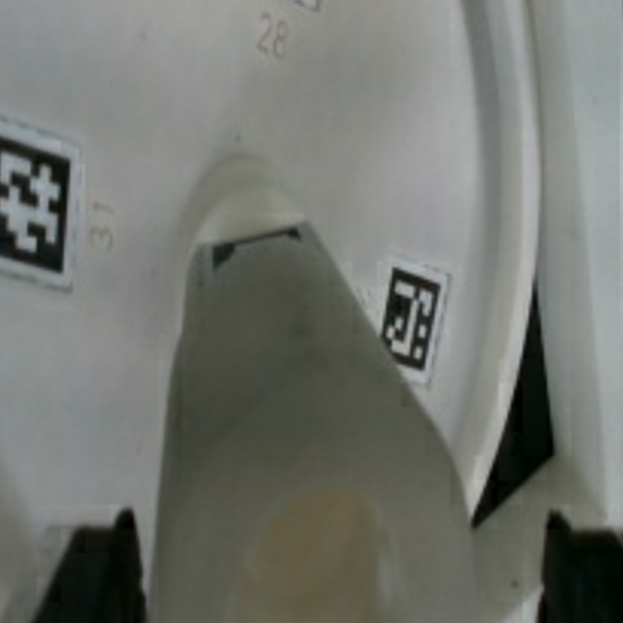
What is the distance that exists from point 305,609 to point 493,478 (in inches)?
5.84

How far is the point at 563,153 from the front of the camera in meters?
0.16

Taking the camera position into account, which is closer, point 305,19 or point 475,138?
point 305,19

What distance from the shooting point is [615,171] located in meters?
0.16

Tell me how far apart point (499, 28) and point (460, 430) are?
0.270ft

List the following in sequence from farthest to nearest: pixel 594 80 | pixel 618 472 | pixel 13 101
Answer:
pixel 618 472 > pixel 594 80 > pixel 13 101

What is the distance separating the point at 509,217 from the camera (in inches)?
6.68

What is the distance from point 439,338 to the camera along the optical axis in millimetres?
178

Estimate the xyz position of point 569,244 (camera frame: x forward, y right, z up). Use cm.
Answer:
(16.9, 9.0, 1.3)

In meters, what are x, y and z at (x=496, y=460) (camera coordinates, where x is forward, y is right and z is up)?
(0.202, 0.077, -0.035)

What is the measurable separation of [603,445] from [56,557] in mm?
185

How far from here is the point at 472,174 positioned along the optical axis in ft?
0.55

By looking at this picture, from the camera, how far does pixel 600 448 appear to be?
0.18 meters

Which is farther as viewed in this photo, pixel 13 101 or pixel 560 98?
pixel 560 98

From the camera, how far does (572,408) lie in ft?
0.62

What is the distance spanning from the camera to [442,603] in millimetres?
63

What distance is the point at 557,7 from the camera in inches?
5.77

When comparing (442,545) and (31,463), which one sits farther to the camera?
(31,463)

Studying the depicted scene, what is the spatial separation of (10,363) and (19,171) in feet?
0.11

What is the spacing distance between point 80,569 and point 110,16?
0.301ft

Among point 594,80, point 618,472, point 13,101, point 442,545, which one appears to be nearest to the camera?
point 442,545

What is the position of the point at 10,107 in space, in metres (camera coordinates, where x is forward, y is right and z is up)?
(0.130, -0.081, 0.031)

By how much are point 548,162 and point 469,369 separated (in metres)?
0.05
